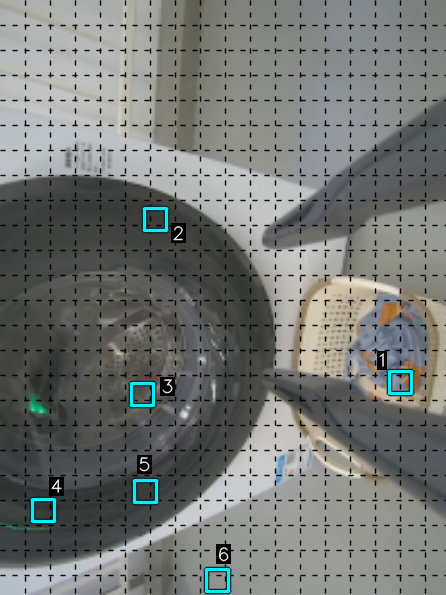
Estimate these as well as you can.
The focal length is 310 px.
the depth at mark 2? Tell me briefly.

The depth of mark 2 is 331 mm.

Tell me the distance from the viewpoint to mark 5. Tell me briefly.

Mark 5 lies at roughly 407 mm from the camera.

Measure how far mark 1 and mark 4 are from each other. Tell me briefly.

The straight-line distance between mark 1 and mark 4 is 498 mm.

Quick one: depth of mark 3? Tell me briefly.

The distance between the lens and mark 3 is 455 mm.

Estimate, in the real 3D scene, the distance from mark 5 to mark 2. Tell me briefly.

Mark 5 and mark 2 are 364 mm apart.

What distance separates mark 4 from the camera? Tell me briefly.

The z-distance from the camera to mark 4 is 339 mm.

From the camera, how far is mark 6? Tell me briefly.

Mark 6 is at a depth of 974 mm.

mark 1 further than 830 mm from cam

no

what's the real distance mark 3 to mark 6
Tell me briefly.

Measured point to point, mark 3 and mark 6 are 989 mm apart.

